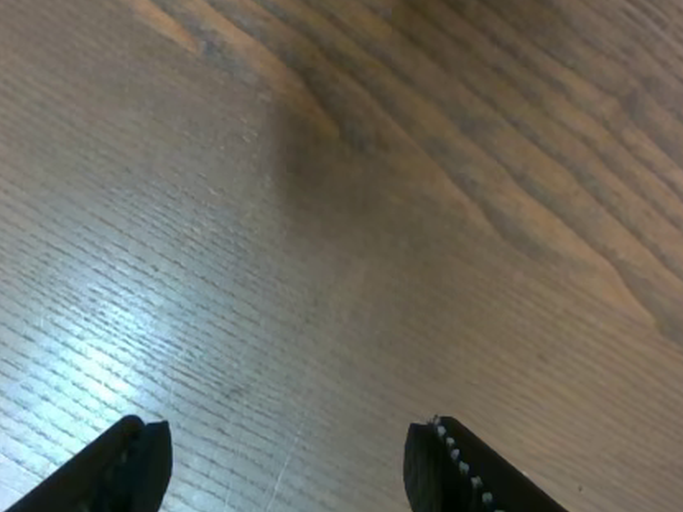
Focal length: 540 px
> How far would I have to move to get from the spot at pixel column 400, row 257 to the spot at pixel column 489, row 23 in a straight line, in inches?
About 3.8 in.
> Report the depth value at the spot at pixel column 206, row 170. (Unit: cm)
It's about 20.0 cm away.
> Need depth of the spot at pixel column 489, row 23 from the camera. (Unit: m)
Its depth is about 0.210 m.
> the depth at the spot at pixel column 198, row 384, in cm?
Approximately 21.3 cm.
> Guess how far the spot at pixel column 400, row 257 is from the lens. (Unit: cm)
Around 21.9 cm.
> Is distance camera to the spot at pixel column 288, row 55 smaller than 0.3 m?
yes
